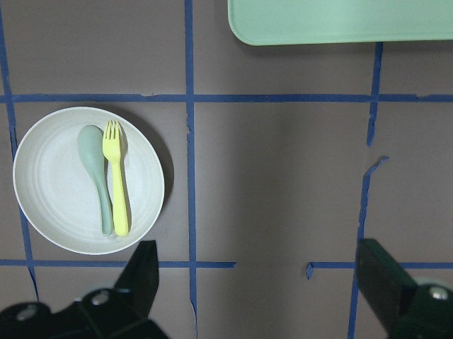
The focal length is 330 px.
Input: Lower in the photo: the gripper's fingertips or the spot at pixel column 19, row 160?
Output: the gripper's fingertips
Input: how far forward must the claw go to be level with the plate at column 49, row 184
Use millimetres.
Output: 284 millimetres
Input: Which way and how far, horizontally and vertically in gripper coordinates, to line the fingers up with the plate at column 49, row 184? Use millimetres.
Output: left: 268 millimetres / down: 45 millimetres
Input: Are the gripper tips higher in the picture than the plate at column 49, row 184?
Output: no
